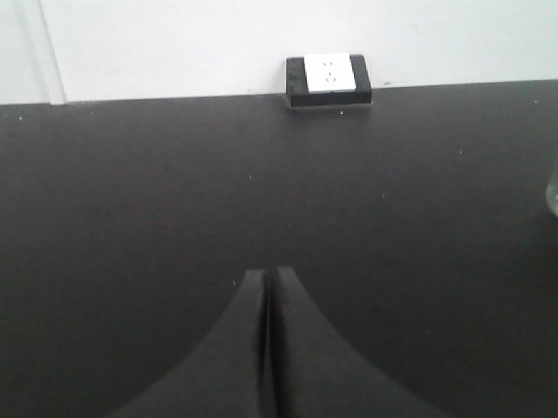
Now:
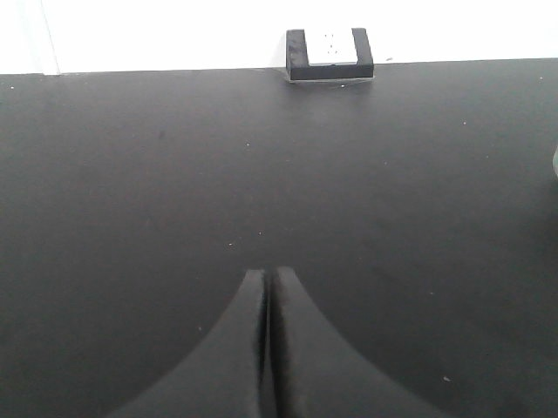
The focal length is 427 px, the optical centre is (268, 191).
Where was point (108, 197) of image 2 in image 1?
[114, 233]
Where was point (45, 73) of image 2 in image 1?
[52, 102]
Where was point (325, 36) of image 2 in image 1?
[324, 63]
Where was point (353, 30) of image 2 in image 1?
[351, 57]
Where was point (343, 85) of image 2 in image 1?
[342, 112]
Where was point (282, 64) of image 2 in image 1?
[283, 91]
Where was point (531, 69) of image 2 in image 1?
[527, 92]
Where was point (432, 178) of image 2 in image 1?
[429, 211]
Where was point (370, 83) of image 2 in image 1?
[369, 109]
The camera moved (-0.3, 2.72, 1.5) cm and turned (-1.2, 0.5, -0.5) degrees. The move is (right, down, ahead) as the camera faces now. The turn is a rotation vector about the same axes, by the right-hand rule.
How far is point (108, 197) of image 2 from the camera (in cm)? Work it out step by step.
Same point in image 1: (114, 233)
Lens distortion: small
Without the rotation = (114, 233) rotated by (1.2, -0.5, 0.5) degrees = (110, 223)
Disparity in y = 223 - 197 = 26 px
Pixels from centre = 223 - 191 = 32 px
Depth = (focal length · move down - pixels from centre · move ahead) / disparity = (427 · 2.72 - 32 · 1.5) / 26 = (1161.44 - 48) / 26 = 1113.44 / 26 = 42.8 cm
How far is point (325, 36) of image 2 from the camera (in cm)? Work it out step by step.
Same point in image 1: (324, 63)
Lens distortion: small
Without the rotation = (324, 63) rotated by (1.2, -0.5, 0.5) degrees = (322, 54)
Disparity in y = 54 - 36 = 18 px
Pixels from centre = 54 - 191 = -137 px
Depth = (focal length · move down - pixels from centre · move ahead) / disparity = (427 · 2.72 - (-137) · 1.5) / 18 = (1161.44 - (-205.5)) / 18 = 1366.94 / 18 = 75.9 cm
